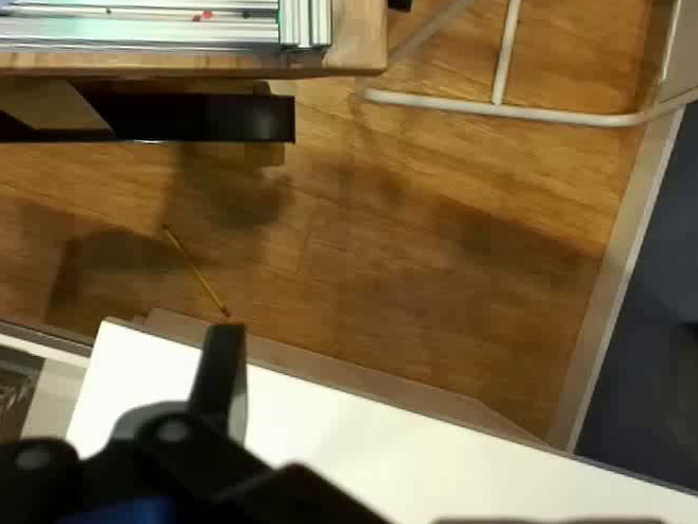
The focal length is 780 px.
[INFO] sensor-to-thin yellow stick at (196, 269) distance: 1.3m
[INFO] Euclidean the thin yellow stick at (196, 269)–the spot at (529, 272): 0.6m
[INFO] camera range to the spot at (415, 129): 1.3m
[INFO] the spot at (552, 44) observed depth: 1.4m
